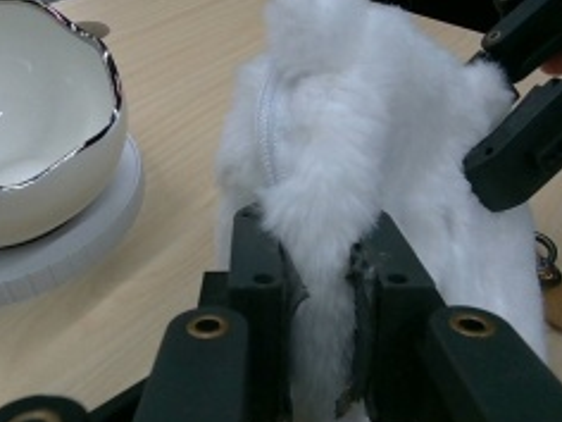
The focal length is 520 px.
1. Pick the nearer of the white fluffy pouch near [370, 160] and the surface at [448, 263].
the white fluffy pouch near [370, 160]
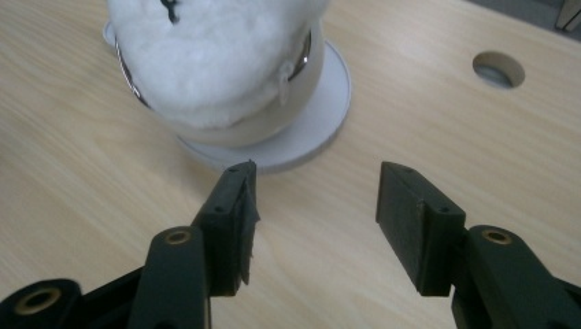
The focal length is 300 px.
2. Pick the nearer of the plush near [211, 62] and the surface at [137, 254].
the plush near [211, 62]
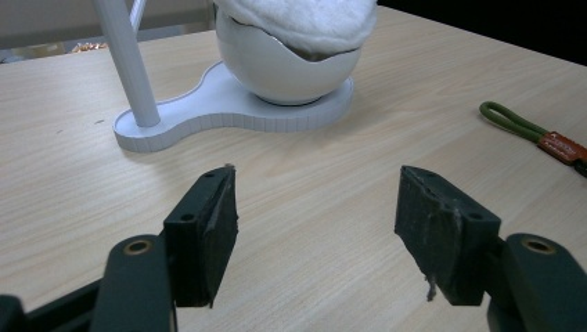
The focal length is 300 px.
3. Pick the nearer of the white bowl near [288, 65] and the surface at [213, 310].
the surface at [213, 310]
